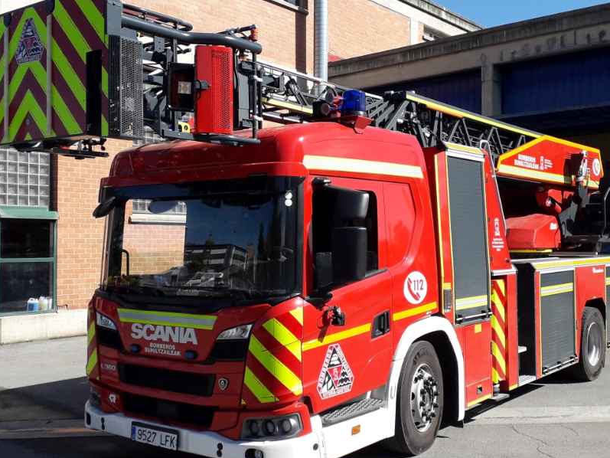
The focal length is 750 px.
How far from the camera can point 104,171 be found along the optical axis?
1527 centimetres

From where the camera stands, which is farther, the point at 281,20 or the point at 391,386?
the point at 281,20

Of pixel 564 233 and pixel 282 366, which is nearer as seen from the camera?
pixel 282 366

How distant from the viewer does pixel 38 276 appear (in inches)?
549

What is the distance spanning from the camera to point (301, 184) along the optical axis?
5300 millimetres

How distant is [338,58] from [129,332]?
1861 centimetres

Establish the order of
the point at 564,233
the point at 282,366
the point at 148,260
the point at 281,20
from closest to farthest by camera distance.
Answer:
the point at 282,366 < the point at 148,260 < the point at 564,233 < the point at 281,20

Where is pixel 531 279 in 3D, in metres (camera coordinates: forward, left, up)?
(8.06, -2.46, -0.54)

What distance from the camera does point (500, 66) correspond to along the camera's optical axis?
18.3m

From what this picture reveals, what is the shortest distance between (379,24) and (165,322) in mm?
21212

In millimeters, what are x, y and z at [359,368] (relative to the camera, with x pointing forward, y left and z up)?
(5616, -409, -1049)

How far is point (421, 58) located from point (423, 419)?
14.9m

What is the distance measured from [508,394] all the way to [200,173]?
4167 millimetres

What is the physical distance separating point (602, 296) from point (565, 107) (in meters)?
8.40

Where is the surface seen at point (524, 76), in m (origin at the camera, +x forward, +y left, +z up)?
(18.06, -5.35, 3.70)

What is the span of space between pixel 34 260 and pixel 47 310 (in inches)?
38.1

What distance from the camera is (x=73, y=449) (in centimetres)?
676

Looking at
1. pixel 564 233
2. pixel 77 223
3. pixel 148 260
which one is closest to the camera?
pixel 148 260

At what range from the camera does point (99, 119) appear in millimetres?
5195

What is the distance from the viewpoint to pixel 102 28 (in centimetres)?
523

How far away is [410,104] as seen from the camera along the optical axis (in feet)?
24.6

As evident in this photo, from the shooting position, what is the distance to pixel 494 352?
7354mm

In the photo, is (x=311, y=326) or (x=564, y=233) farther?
(x=564, y=233)
